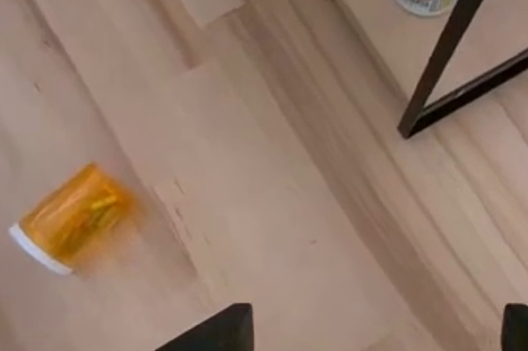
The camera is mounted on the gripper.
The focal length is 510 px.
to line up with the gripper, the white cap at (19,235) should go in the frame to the right.
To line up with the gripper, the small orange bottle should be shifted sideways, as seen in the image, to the right.
